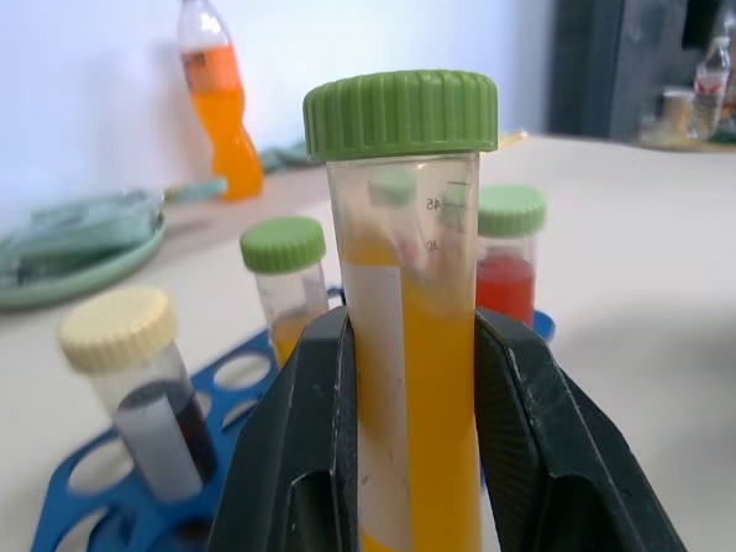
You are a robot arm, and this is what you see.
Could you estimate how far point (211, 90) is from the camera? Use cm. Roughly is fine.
about 55 centimeters
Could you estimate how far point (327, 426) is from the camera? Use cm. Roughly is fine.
about 6 centimeters
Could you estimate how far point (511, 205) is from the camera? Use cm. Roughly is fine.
about 20 centimeters
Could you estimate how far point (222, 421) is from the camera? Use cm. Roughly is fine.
about 21 centimeters
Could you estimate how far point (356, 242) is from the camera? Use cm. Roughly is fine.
about 8 centimeters
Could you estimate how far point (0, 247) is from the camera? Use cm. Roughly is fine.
about 48 centimeters
